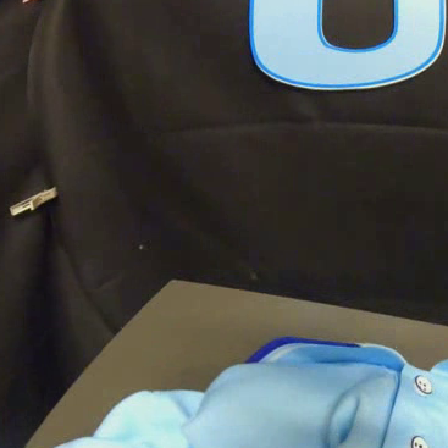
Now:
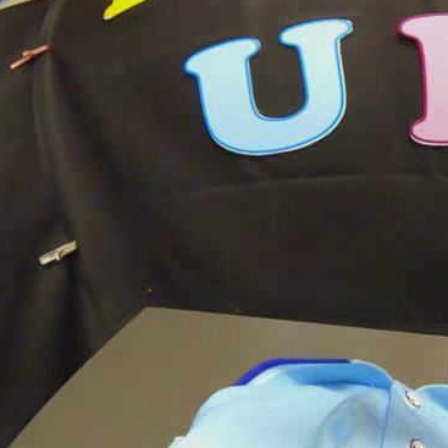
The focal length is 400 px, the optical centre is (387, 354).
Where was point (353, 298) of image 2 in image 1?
[400, 273]
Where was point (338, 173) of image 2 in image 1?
[417, 124]
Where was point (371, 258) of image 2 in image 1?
[435, 229]
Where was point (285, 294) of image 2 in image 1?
[315, 263]
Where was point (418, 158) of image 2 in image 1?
out of view
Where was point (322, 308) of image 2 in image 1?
[359, 282]
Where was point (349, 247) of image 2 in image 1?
[411, 213]
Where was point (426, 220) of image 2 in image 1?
out of view
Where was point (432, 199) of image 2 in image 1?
out of view
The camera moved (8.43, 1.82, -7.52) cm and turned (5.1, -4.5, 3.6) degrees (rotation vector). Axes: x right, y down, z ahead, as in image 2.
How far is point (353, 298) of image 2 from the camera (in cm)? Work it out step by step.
Match in image 1: (400, 273)
Lens distortion: too large to triangulate
Estimated depth ≈ 49.3 cm
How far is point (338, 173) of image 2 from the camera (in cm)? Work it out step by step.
Match in image 1: (417, 124)
Lens distortion: too large to triangulate
Estimated depth ≈ 37.0 cm
